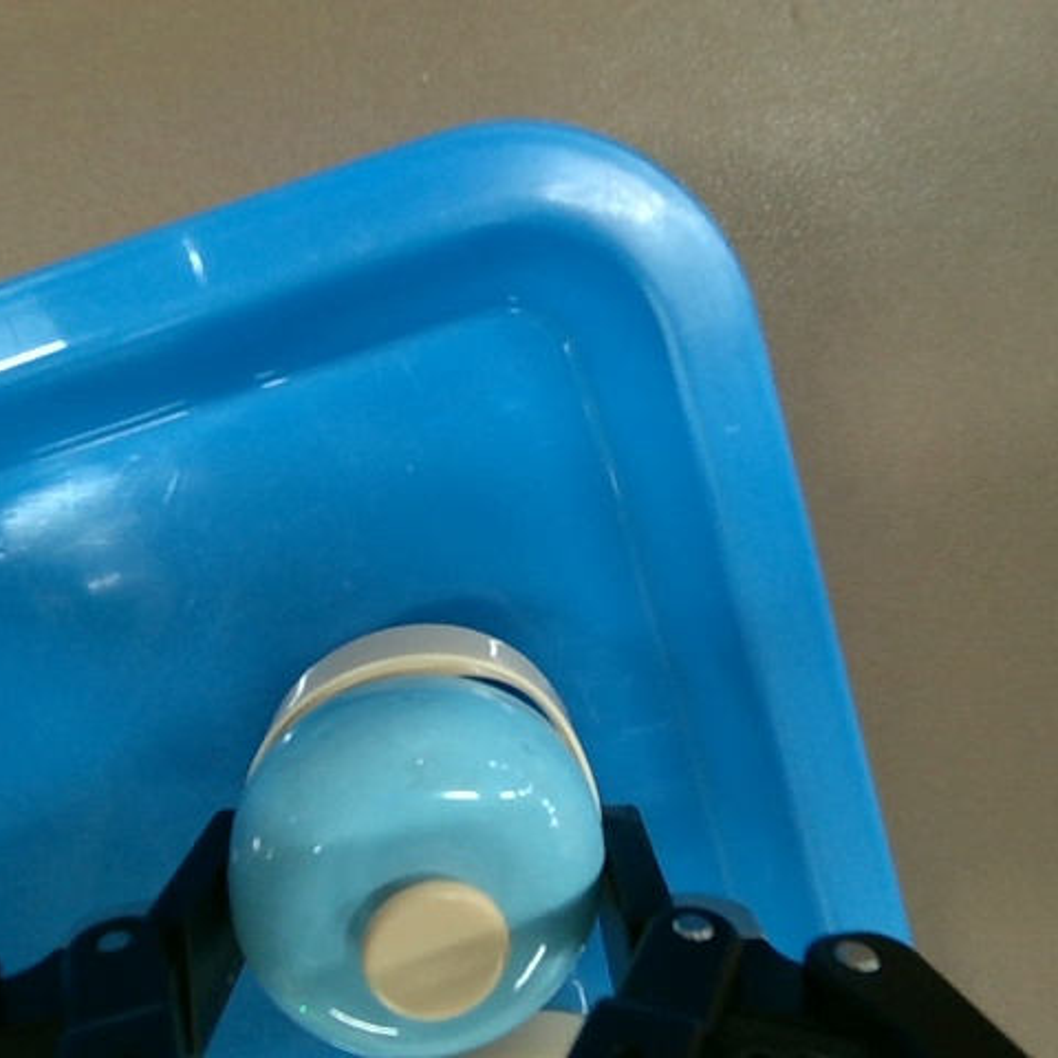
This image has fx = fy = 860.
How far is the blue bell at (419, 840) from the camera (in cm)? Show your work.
Real size ~ 5.4 cm
Opposite edges: (232, 840), (602, 840)
Apparent size = 602 - 232 = 370 px
Depth = focal length * real size / apparent size = 860 * 5.4 / 370 = 12.6 cm
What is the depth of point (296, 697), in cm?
14.3
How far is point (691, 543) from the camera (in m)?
0.139
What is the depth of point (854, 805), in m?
0.139
